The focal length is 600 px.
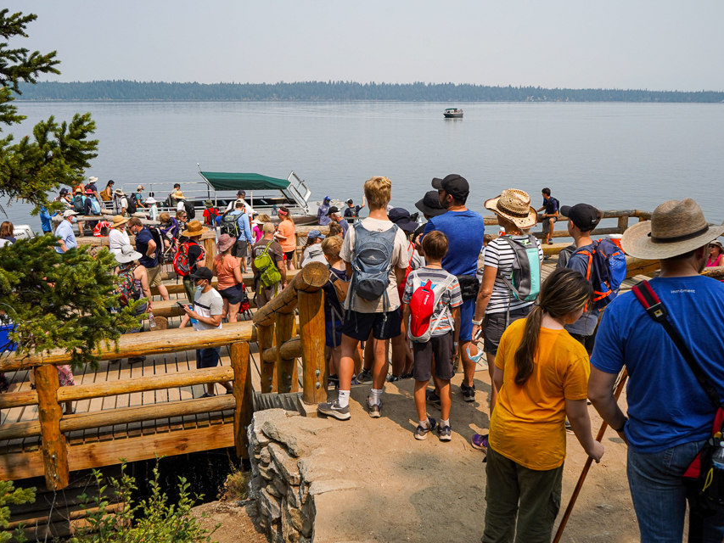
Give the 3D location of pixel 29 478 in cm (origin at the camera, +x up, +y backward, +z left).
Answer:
(-205, -603, 329)

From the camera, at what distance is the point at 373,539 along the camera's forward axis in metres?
3.41

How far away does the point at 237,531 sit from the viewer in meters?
5.00

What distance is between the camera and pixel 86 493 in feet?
20.1

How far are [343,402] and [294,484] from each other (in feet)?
2.33

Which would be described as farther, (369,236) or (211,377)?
(211,377)

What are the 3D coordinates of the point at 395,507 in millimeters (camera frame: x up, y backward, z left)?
(-1443, -3664, -208)

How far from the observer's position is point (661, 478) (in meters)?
2.30

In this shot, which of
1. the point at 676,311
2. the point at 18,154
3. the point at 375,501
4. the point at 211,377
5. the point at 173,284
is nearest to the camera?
the point at 676,311

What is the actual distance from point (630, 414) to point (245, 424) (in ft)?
13.5

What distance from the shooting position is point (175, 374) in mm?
5341

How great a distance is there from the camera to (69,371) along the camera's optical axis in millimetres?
6024

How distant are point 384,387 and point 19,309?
118 inches

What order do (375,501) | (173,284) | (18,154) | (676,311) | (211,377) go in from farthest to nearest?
(173,284) > (211,377) > (375,501) > (18,154) > (676,311)

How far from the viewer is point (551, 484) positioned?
2.79 m

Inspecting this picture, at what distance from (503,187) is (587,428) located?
4150 cm

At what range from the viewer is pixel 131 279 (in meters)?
7.78

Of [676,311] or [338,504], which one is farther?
[338,504]

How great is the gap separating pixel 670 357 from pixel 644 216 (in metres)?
9.09

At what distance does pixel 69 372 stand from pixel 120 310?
2768 millimetres

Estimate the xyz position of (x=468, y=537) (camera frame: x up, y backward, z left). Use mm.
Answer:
(-1511, -3397, -608)

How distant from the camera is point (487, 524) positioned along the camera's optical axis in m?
3.00

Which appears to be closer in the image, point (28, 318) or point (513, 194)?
point (28, 318)
